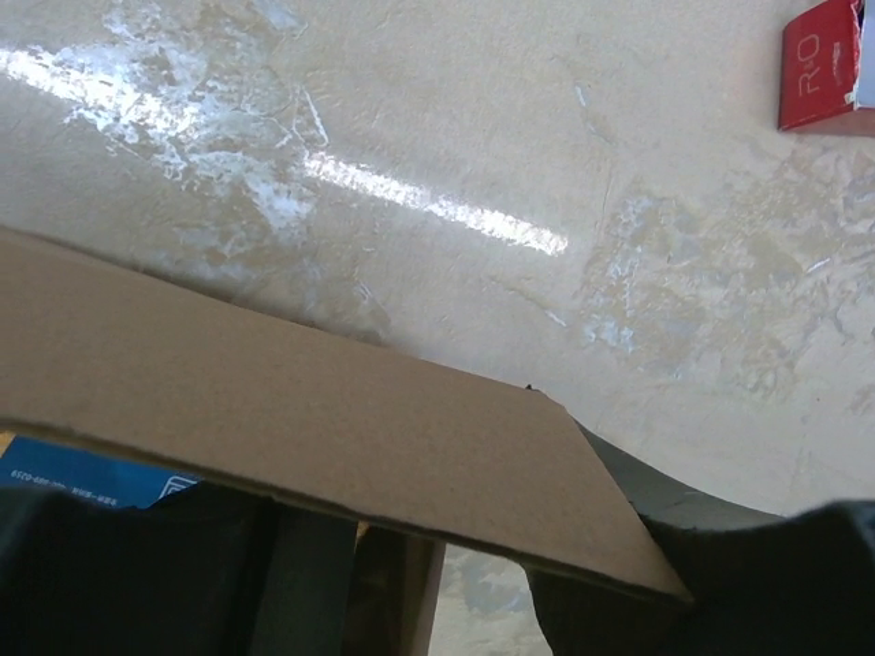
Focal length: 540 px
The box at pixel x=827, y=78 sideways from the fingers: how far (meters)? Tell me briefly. Roughly 0.164 m to the right.
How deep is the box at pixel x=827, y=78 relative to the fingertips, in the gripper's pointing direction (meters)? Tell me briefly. Roughly 0.150 m ahead of the tips.
